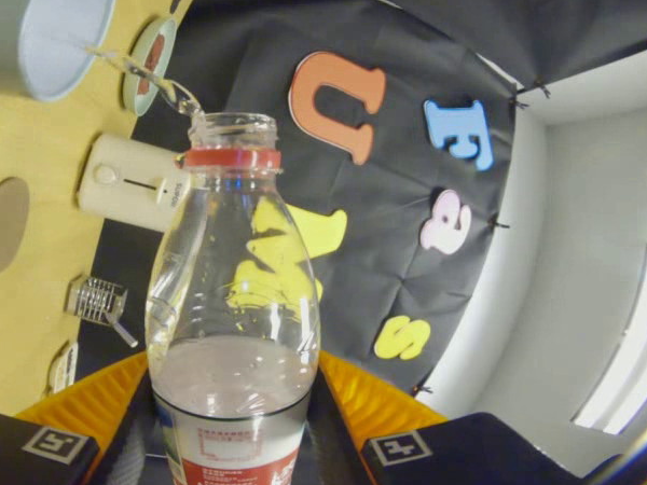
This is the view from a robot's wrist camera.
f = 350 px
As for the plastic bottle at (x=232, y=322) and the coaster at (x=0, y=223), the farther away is the coaster.
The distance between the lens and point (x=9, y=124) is 6.7 in.
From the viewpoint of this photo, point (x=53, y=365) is 17.8 in away.
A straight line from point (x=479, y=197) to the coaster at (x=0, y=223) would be 57.1 in long.
